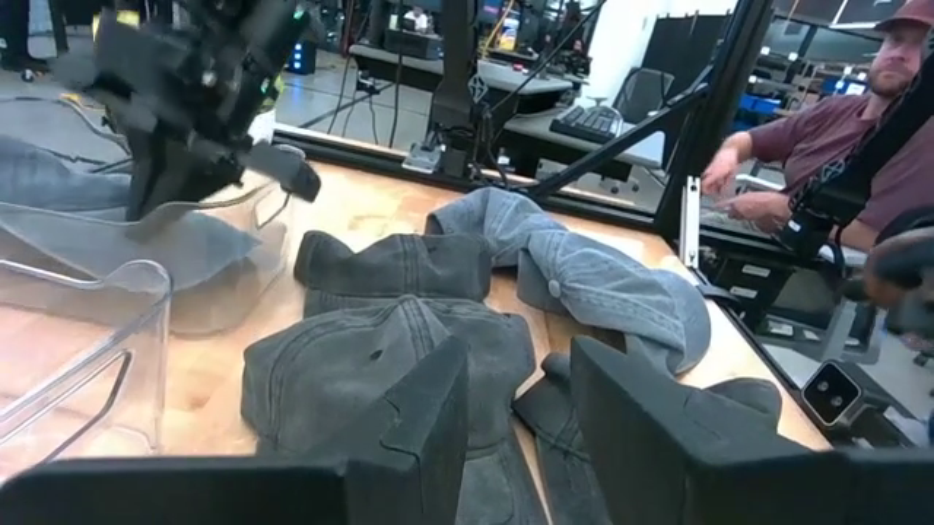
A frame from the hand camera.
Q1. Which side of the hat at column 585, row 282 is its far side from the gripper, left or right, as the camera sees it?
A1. Right

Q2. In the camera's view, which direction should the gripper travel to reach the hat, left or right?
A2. Right

